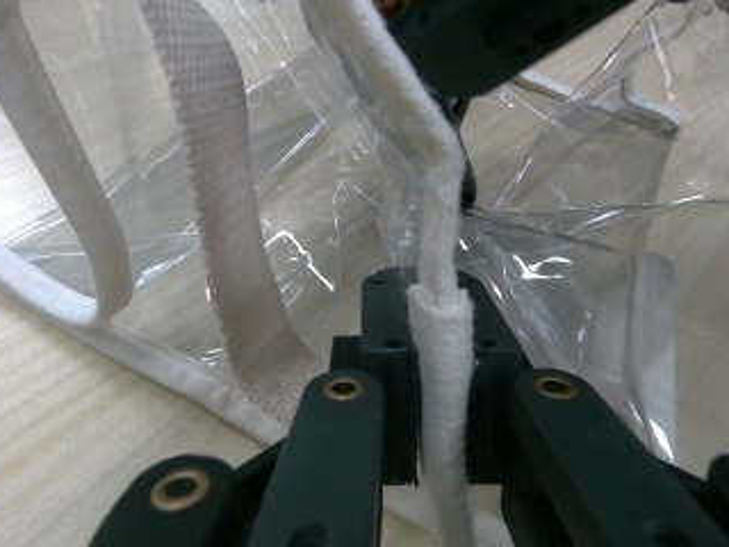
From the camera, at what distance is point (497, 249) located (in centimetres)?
19.4

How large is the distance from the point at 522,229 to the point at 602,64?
0.616ft

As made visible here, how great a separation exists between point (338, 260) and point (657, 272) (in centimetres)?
12.8

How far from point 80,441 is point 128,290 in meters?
0.04

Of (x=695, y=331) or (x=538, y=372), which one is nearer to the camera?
(x=538, y=372)

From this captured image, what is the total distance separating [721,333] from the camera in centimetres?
17.7

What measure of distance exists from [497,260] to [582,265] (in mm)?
34

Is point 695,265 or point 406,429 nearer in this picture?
point 406,429

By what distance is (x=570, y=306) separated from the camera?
0.584 ft

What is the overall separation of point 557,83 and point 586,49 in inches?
2.59

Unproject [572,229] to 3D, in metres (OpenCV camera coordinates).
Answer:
(0.089, -0.019, 0.207)

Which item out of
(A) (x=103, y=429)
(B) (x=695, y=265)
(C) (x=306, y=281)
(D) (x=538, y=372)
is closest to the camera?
(D) (x=538, y=372)

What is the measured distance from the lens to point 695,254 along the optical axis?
20.5 cm

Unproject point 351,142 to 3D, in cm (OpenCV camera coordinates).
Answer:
(-0.5, -6.0, 22.5)

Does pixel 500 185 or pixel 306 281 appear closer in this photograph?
pixel 306 281

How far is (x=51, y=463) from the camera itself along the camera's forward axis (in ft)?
0.43

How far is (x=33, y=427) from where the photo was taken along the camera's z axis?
13.6 centimetres

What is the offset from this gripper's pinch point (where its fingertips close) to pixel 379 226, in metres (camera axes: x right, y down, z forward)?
(-0.007, -0.025, 0.083)

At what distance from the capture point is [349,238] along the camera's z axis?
0.19m

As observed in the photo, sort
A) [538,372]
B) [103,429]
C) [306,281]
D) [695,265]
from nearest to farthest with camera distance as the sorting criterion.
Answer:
[538,372], [103,429], [306,281], [695,265]

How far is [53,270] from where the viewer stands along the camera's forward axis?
17.1cm

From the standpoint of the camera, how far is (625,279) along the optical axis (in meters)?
0.19

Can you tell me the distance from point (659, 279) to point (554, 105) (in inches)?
5.16

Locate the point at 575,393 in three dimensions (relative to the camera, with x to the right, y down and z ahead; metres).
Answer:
(0.029, 0.017, 0.068)

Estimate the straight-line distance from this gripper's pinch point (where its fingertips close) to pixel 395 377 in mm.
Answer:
38

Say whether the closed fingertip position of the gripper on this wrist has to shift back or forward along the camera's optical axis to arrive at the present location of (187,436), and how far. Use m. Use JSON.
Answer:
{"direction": "forward", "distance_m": 0.026}

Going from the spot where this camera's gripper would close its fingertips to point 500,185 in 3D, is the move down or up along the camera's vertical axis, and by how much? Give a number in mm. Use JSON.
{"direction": "up", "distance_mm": 47}
